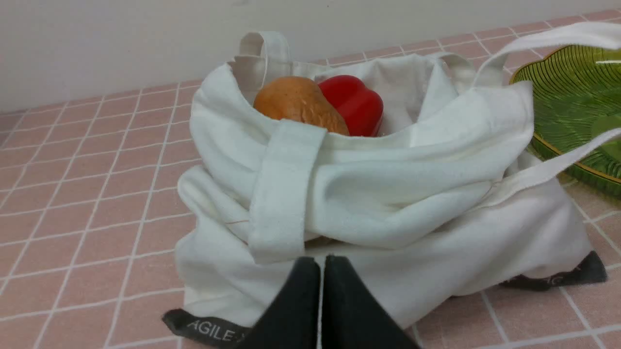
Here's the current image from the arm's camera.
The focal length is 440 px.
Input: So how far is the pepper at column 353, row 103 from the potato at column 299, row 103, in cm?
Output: It's about 6.5 cm.
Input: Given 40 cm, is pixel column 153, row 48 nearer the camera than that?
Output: no
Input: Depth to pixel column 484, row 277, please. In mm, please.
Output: Estimated at 246 mm.
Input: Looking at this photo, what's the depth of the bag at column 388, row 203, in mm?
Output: Approximately 221 mm.
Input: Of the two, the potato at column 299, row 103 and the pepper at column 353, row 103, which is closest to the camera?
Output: The potato is closer.
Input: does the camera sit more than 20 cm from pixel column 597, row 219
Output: yes
